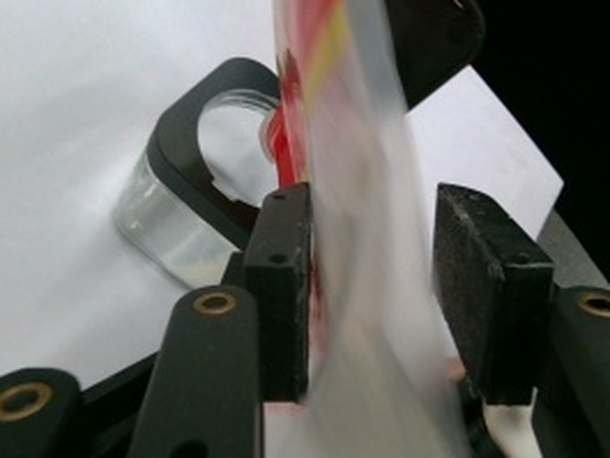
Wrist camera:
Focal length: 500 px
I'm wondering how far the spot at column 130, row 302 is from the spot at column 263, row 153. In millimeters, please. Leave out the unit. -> 120
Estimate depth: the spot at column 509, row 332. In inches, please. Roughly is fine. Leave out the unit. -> 3
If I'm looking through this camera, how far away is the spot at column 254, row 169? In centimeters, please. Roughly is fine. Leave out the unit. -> 31
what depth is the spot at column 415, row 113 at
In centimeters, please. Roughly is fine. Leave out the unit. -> 40
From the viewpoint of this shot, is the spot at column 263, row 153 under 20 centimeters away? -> Nope
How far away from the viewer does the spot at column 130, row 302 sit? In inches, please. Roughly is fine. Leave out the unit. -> 10
